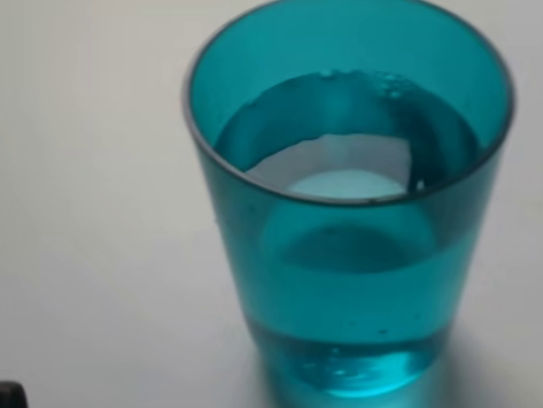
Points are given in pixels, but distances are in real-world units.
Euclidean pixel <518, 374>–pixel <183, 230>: 11.7 cm
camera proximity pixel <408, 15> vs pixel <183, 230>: Pixel <408, 15>
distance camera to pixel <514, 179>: 24.3 cm
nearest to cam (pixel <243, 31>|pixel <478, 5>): Pixel <243, 31>
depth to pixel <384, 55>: 18.1 cm
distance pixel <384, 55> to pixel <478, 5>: 13.8 cm
